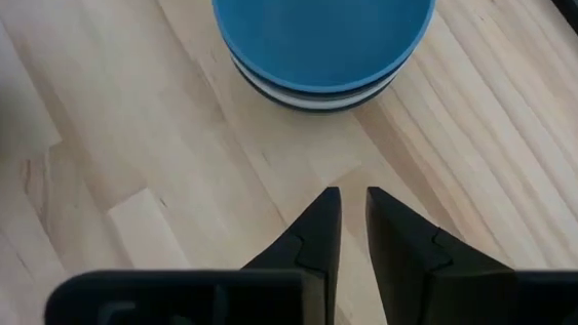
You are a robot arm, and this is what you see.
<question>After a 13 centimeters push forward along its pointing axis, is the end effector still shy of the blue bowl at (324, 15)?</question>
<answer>Yes.</answer>
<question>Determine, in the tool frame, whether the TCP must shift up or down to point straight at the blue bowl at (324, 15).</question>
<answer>Up.</answer>
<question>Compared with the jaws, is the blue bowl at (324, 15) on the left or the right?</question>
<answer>left</answer>
